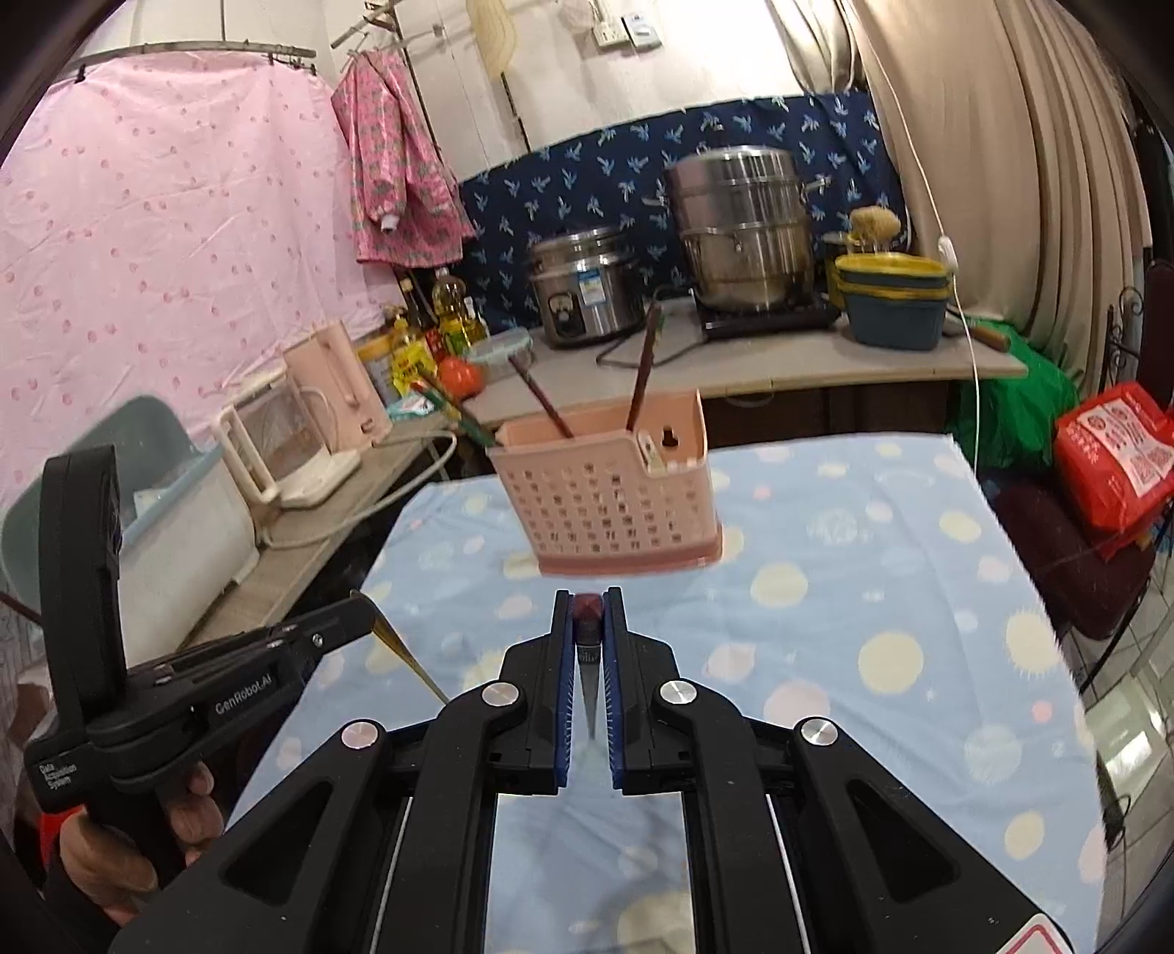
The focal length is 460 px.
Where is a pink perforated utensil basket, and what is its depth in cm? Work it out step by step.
Location: (593, 511)
Edges: (512, 505), (708, 475)
Size in the image = √((708 - 512)² + (505 - 475)²) = 198 px
True size ≈ 18.0 cm
Distance from the camera = focal length · true size / size in the image = 460 · 18.0 / 198 = 41.8 cm
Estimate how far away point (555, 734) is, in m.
0.071
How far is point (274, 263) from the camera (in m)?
0.763
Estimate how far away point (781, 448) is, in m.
0.528
